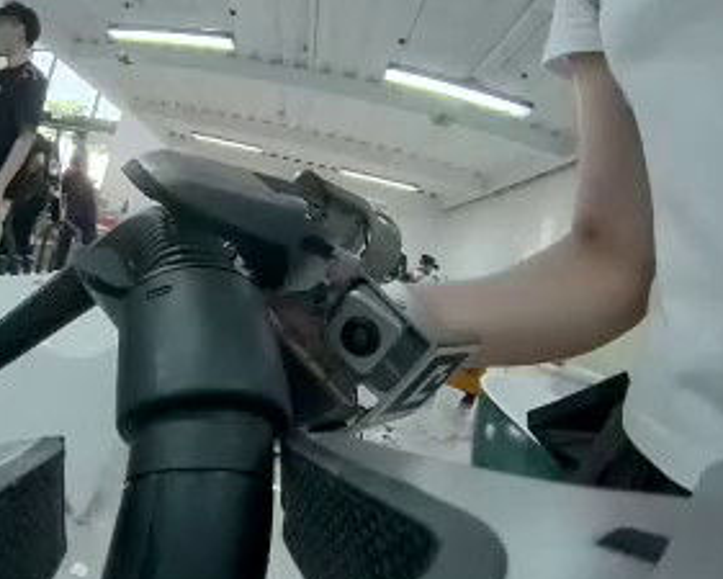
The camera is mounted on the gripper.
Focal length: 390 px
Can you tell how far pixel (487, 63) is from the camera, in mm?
Depth: 2919 millimetres.
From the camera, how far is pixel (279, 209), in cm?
It's 17.8 centimetres away.
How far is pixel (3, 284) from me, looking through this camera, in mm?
Looks like 1036 millimetres.
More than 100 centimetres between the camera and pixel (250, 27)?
Yes.
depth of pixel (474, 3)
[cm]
Depth: 234.5 centimetres.
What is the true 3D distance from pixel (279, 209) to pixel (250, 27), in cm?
It comes to 358.4 centimetres.
